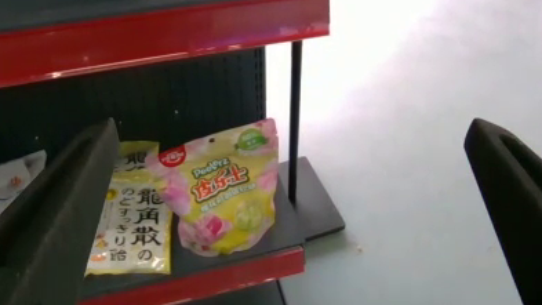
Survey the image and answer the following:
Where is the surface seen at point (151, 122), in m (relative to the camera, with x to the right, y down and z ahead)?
(-0.227, -0.057, 0.843)

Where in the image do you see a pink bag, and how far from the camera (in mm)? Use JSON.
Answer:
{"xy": [226, 184], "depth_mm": 635}

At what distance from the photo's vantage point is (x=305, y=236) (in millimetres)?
1416

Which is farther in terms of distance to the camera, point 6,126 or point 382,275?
point 382,275

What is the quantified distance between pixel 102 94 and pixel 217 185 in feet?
1.00

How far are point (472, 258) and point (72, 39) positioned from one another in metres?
1.40

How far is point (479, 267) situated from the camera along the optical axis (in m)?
1.42

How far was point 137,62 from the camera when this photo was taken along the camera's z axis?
37.3 centimetres

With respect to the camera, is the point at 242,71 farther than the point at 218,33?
Yes

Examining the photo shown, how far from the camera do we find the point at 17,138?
787 millimetres

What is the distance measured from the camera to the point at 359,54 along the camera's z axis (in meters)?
2.21

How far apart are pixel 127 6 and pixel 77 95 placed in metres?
0.46

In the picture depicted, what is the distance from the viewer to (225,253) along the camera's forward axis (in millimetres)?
702

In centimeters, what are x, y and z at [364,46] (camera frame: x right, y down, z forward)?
(45.9, -52.6, 226.0)

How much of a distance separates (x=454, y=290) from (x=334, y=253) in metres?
0.36

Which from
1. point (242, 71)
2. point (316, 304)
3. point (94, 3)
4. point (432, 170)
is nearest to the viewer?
point (94, 3)

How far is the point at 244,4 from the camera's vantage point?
0.39 meters

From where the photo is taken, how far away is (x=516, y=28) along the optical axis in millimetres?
2398
